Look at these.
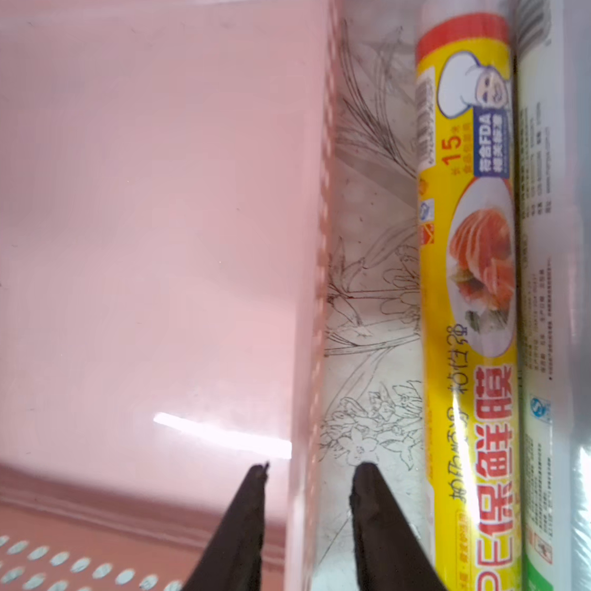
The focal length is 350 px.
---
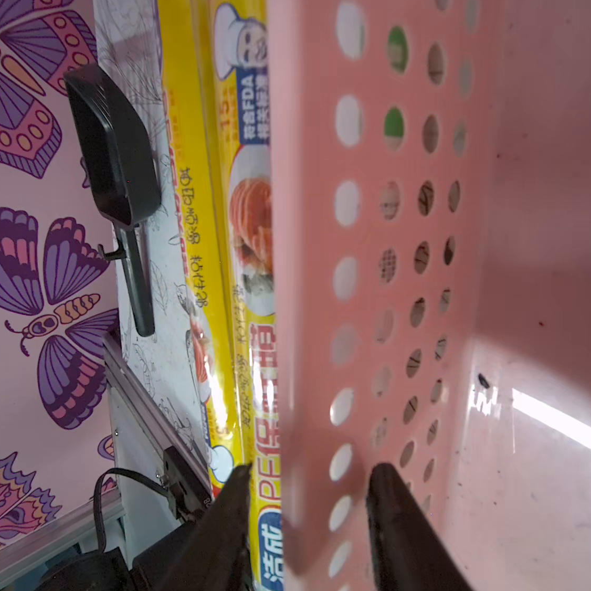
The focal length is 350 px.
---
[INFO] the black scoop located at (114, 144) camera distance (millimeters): 272
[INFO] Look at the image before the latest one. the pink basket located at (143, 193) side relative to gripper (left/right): left
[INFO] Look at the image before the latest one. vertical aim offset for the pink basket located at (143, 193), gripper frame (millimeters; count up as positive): +38
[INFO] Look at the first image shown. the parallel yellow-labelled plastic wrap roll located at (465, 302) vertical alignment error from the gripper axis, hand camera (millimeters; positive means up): +16
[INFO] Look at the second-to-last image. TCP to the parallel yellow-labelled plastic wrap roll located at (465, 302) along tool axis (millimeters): 67
